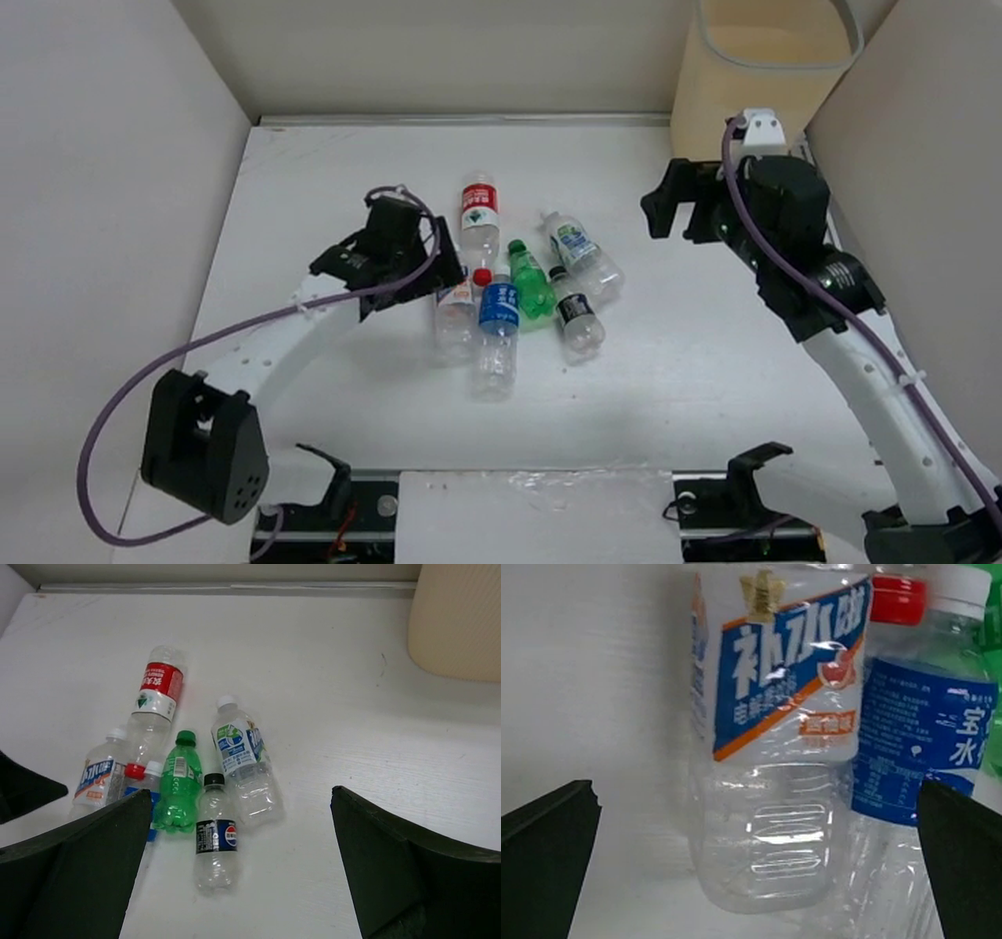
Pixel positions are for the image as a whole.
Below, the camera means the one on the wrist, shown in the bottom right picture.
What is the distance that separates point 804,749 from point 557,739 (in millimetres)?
111

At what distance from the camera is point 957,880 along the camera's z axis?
115mm

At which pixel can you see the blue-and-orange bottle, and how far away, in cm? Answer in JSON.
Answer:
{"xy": [778, 671], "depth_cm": 19.0}

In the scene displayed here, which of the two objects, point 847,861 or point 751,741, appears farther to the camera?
point 847,861

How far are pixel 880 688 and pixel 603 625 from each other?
122 millimetres

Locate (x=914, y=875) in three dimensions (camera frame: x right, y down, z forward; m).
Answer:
(0.099, 0.075, 0.320)

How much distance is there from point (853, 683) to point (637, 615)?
9.8 cm

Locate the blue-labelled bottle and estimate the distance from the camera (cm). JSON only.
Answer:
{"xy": [922, 753], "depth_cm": 22.2}

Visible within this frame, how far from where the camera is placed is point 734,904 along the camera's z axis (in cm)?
29.0

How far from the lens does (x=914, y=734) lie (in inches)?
8.70

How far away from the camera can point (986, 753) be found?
0.260 metres

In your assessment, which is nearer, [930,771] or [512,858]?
[512,858]

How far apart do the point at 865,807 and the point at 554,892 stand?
0.147m

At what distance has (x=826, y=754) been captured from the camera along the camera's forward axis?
205mm

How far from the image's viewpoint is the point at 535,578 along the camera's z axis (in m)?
0.215

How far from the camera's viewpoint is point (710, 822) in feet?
0.888

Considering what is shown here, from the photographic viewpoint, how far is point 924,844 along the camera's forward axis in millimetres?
141

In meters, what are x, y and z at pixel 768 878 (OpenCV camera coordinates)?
(0.009, 0.069, 0.291)

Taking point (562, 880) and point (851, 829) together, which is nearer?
point (562, 880)
